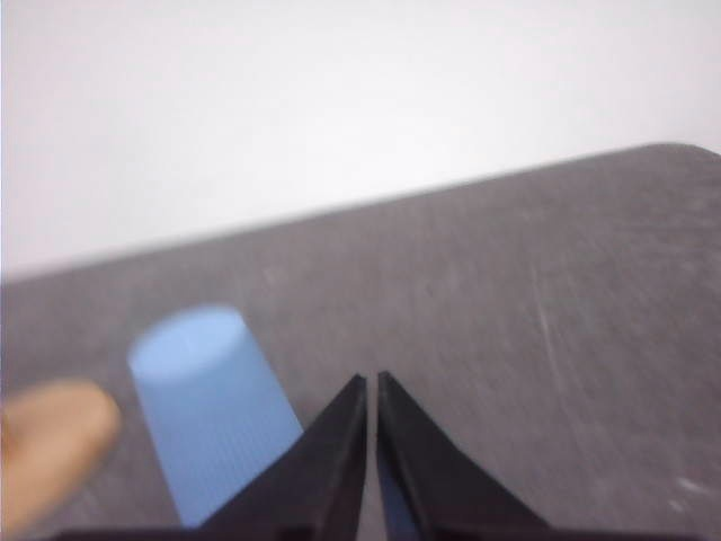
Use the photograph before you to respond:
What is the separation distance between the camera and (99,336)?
53.0 centimetres

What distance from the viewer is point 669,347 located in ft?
1.091

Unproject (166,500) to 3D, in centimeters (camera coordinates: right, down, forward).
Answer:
(-12.2, 13.9, 30.8)

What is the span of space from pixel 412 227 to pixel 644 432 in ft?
1.232

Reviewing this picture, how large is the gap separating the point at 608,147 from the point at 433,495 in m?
0.734

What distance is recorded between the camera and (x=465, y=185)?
27.94 inches

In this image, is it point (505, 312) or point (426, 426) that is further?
point (505, 312)

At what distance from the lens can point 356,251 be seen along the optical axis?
1.918 ft

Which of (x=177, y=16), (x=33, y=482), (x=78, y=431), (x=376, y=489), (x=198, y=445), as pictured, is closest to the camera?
(x=198, y=445)

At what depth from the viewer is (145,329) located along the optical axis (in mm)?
522

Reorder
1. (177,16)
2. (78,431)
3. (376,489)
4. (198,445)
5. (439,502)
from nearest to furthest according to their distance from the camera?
(439,502)
(198,445)
(376,489)
(78,431)
(177,16)

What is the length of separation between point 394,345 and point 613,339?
15.6 centimetres

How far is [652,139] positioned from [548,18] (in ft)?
0.726

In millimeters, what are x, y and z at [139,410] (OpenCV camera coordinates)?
(-179, 110, 396)

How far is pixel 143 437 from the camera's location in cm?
36.6

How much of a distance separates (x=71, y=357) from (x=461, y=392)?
387mm

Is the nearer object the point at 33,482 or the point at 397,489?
the point at 397,489

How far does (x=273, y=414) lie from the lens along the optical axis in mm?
263

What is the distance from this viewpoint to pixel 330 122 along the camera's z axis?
69.3 cm

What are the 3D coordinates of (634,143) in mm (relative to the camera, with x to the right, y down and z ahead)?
(363, -172, 703)

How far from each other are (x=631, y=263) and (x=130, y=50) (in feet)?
2.080

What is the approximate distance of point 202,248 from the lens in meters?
0.707
